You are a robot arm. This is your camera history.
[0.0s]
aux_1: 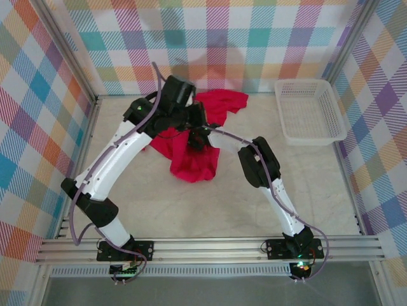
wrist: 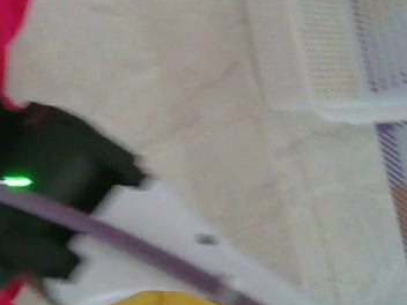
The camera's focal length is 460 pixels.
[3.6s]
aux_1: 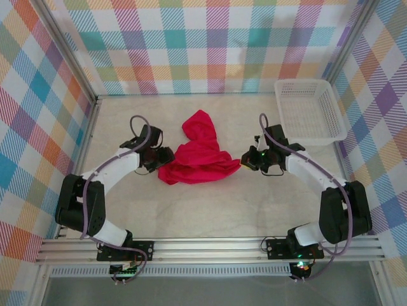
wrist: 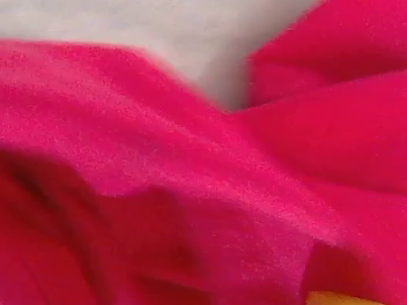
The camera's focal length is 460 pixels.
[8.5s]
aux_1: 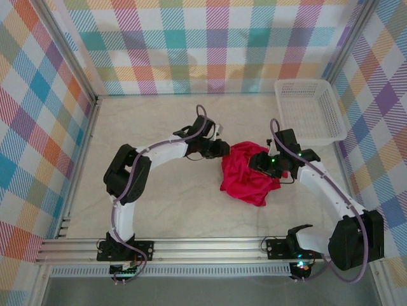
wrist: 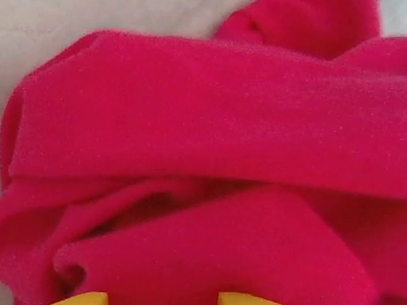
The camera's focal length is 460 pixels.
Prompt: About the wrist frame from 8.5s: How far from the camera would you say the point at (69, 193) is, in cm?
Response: 10.3

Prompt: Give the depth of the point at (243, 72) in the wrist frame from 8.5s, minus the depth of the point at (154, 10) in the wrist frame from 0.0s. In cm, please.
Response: -40.2

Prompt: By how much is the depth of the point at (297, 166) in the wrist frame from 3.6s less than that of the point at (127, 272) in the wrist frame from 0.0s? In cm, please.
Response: 4.6

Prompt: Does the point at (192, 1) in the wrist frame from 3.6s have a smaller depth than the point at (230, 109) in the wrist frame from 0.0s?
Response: Yep.

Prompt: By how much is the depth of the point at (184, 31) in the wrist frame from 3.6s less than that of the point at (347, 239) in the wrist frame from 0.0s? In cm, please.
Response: 46.5

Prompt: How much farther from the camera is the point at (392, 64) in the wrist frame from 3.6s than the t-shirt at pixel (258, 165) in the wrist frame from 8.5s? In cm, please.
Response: 6.0

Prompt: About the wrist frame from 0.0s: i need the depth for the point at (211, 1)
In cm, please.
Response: 56.2

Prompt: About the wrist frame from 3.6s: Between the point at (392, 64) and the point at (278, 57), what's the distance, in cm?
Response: 3.8

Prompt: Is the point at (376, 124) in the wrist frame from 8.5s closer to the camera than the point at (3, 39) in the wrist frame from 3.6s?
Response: Yep.

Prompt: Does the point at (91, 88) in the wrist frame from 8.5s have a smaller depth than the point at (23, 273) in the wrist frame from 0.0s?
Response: Yep.

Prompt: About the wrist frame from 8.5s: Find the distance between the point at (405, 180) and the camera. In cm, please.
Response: 9.5

